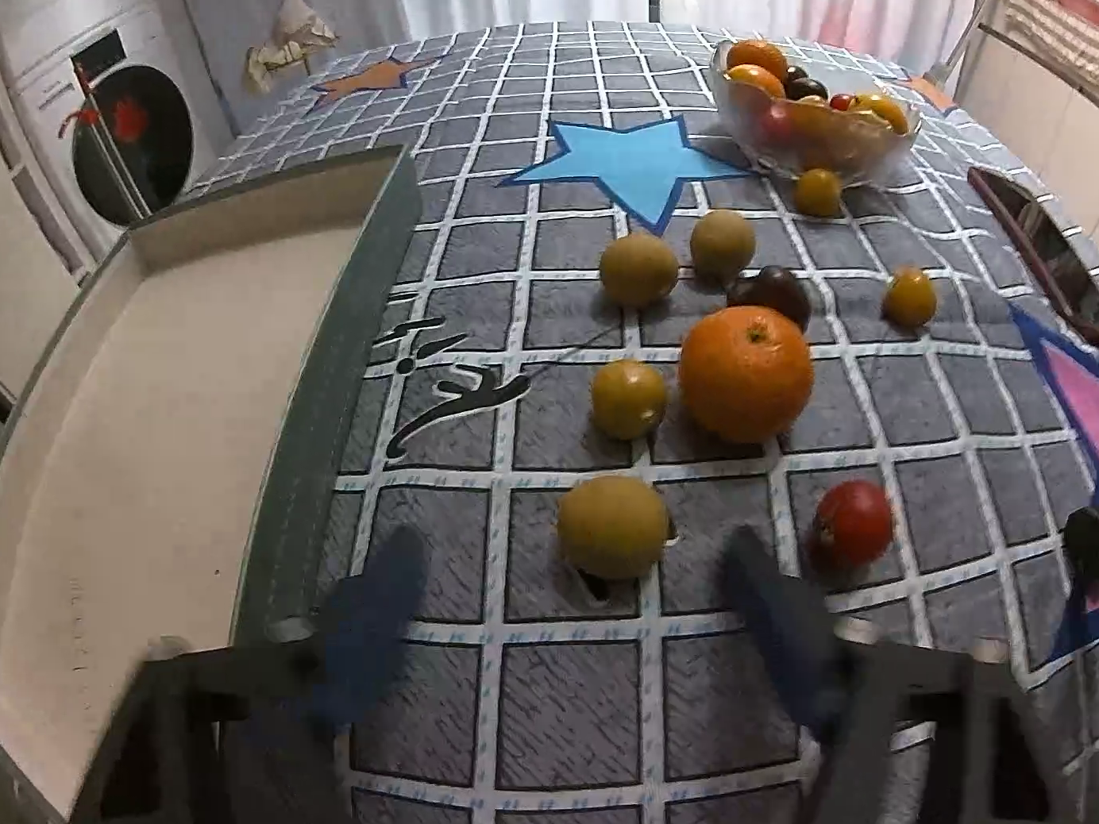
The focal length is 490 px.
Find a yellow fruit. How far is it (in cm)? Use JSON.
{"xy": [612, 526], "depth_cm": 10.6}
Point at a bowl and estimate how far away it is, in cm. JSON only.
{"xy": [821, 129], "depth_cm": 18.7}
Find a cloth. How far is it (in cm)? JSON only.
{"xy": [567, 693], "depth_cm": 10.2}
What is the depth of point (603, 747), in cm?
9.4
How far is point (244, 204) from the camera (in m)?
0.205
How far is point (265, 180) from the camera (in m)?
0.198
